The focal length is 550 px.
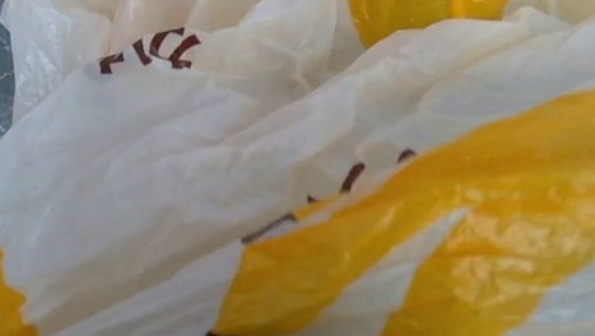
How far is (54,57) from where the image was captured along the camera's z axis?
0.497 feet

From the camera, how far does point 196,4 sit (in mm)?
151

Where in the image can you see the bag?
[345, 144]

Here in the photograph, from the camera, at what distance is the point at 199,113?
122mm

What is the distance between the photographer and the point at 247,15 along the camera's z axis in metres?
0.142
